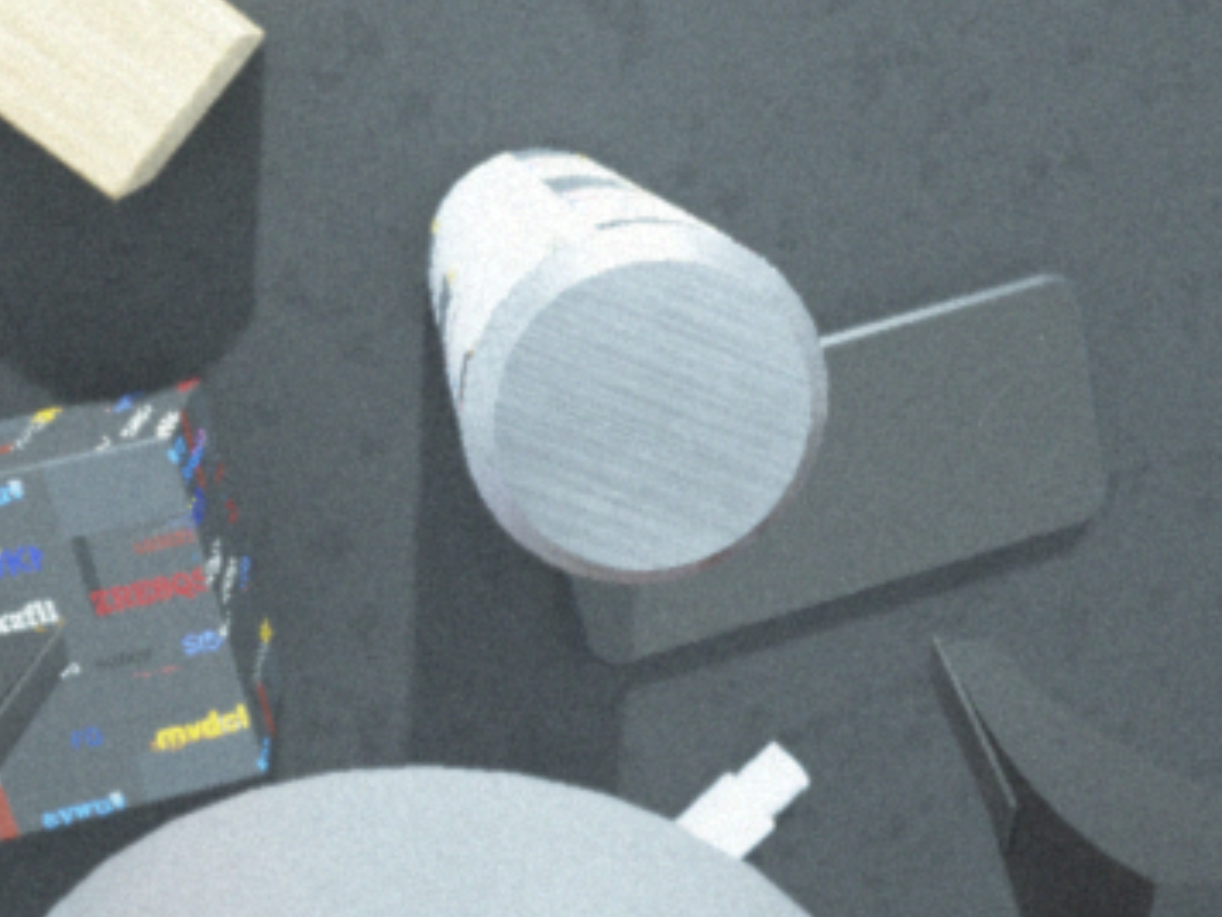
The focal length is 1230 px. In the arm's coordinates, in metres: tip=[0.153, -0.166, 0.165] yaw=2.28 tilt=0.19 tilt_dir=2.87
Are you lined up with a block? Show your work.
Block: pixel (94, 42)
Spot straight below the gripper: (440, 355)
Error right in the picture ≈ -0.066 m
Error up in the picture ≈ 0.074 m
Picture right, in the arm's axes = (cos(yaw), sin(yaw)) = (cos(2.28), sin(2.28)) = (-0.651, 0.759)
Picture up, in the arm's axes = (-sin(yaw), cos(yaw)) = (-0.759, -0.651)
Move = error right × picture right + error up × picture up = -0.066 × (-0.651, 0.759) + 0.074 × (-0.759, -0.651) = (-0.013, -0.098) m
Goal = tip + move = (0.153, -0.166) + (-0.013, -0.098) = (0.140, -0.264) m
Length of the move = √((-0.013)² + (-0.098)²) = 0.099 m
Lined up (within 0.02 m)? 0.099 ≥ 0.02, so no
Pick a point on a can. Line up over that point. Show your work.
Can: pixel (619, 372)
Spot straight below the gripper: (440, 355)
Error right in the picture ≈ 0.019 m
Error up in the picture ≈ 0.030 m
Picture right, in the arm's axes = (cos(yaw), sin(yaw)) = (cos(2.28), sin(2.28)) = (-0.651, 0.759)
Picture up, in the arm's axes = (-sin(yaw), cos(yaw)) = (-0.759, -0.651)
Move = error right × picture right + error up × picture up = 0.019 × (-0.651, 0.759) + 0.030 × (-0.759, -0.651) = (-0.035, -0.005) m
Goal = tip + move = (0.153, -0.166) + (-0.035, -0.005) = (0.118, -0.171) m
Length of the move = √((-0.035)² + (-0.005)²) = 0.035 m
Lined up to begin with (within 0.02 m)? 0.035 ≥ 0.02, so no
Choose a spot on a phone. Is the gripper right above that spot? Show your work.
Phone: pixel (901, 468)
Spot straight below the gripper: (440, 355)
Error right in the picture ≈ 0.117 m
Error up in the picture ≈ -0.032 m
Picture right, in the arm's axes = (cos(yaw), sin(yaw)) = (cos(2.28), sin(2.28)) = (-0.651, 0.759)
Picture up, in the arm's axes = (-sin(yaw), cos(yaw)) = (-0.759, -0.651)
Move = error right × picture right + error up × picture up = 0.117 × (-0.651, 0.759) + (-0.032) × (-0.759, -0.651) = (-0.052, 0.110) m
Goal = tip + move = (0.153, -0.166) + (-0.052, 0.110) = (0.101, -0.056) m
Length of the move = √((-0.052)² + 0.110²) = 0.122 m
Lined up (within 0.02 m)? 0.122 ≥ 0.02, so no
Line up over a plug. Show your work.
Plug: pixel (746, 801)
Spot straight below the gripper: (440, 355)
Error right in the picture ≈ 0.078 m
Error up in the picture ≈ -0.124 m
Picture right, in the arm's axes = (cos(yaw), sin(yaw)) = (cos(2.28), sin(2.28)) = (-0.651, 0.759)
Picture up, in the arm's axes = (-sin(yaw), cos(yaw)) = (-0.759, -0.651)
Move = error right × picture right + error up × picture up = 0.078 × (-0.651, 0.759) + (-0.124) × (-0.759, -0.651) = (0.043, 0.140) m
Goal = tip + move = (0.153, -0.166) + (0.043, 0.140) = (0.196, -0.026) m
Length of the move = √(0.043² + 0.140²) = 0.146 m
Lined up to begin with (within 0.02 m)? 0.146 ≥ 0.02, so no
